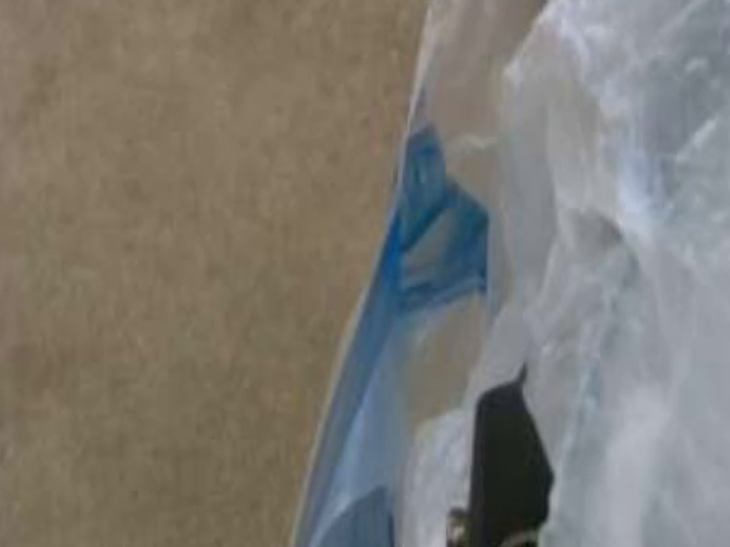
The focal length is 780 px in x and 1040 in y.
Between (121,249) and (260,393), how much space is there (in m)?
0.128

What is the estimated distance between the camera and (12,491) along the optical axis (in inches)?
19.49

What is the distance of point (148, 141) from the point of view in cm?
61.0

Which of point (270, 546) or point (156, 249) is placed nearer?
point (270, 546)

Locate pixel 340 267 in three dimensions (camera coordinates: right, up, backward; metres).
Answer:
(-0.013, 0.003, -0.556)

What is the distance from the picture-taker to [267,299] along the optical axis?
0.546m

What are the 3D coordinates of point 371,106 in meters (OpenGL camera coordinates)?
(0.009, 0.095, -0.622)

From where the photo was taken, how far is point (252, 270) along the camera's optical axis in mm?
557

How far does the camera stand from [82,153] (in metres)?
0.606

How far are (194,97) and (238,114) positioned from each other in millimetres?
34

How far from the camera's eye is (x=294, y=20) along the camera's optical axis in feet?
2.178

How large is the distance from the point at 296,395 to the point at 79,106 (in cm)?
24.2

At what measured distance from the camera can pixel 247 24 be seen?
662 mm

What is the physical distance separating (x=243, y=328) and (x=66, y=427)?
112 millimetres

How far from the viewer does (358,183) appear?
0.588m

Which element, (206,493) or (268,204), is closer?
(206,493)

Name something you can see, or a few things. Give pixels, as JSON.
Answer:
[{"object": "liner", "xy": [701, 278]}]
